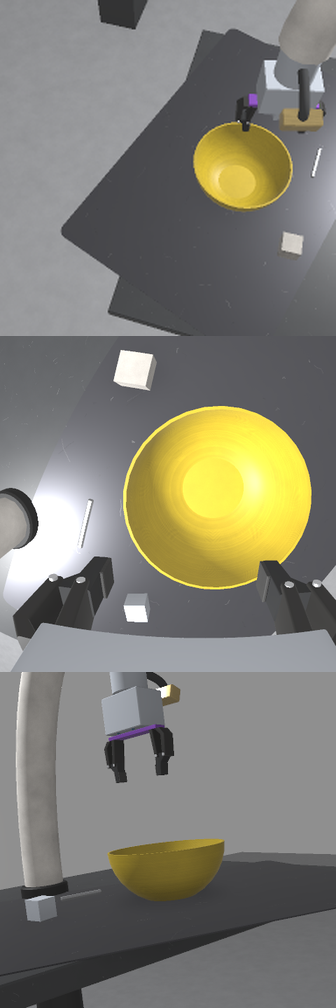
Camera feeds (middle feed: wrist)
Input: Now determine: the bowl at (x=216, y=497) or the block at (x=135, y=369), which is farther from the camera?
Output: The bowl
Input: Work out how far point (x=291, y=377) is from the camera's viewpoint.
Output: About 28 centimetres
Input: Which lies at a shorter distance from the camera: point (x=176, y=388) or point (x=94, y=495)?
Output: Point (x=176, y=388)
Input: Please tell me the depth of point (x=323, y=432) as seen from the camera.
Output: About 29 centimetres
